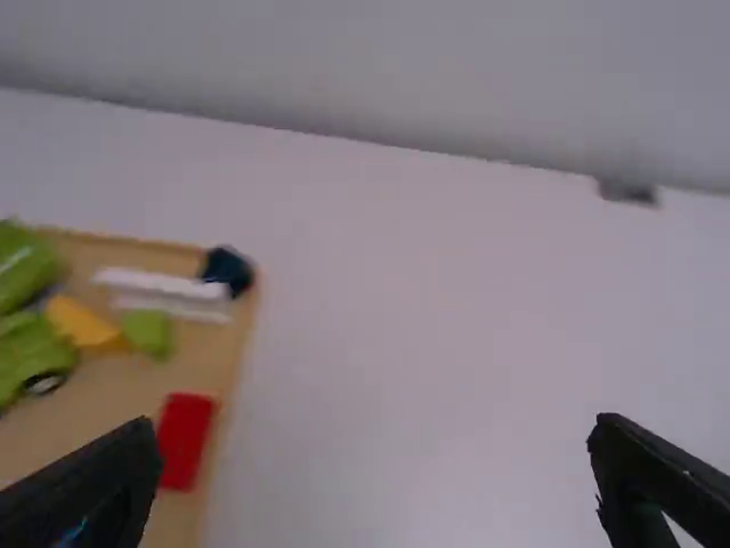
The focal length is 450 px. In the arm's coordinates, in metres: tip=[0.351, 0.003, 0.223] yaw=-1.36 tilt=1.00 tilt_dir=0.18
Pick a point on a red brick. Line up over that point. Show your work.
Red brick: pixel (185, 438)
Going straight down, the gripper lands at: (356, 515)
Gap right in the image ≈ -0.122 m
Gap up in the image ≈ 0.046 m
Image right, in the arm's axes = (cos(yaw), sin(yaw)) = (cos(-1.36), sin(-1.36)) = (0.209, -0.978)
Image up, in the arm's axes = (-sin(yaw), cos(yaw)) = (0.978, 0.209)
Move = gap right × image right + gap up × image up = -0.122 × (0.209, -0.978) + 0.046 × (0.978, 0.209) = (0.019, 0.129) m
New position = tip + move = (0.351, 0.003) + (0.019, 0.129) = (0.370, 0.132) m
Length of the move = √(0.019² + 0.129²) = 0.130 m
Lined up before the move (within 0.02 m)? 0.130 ≥ 0.02, so no
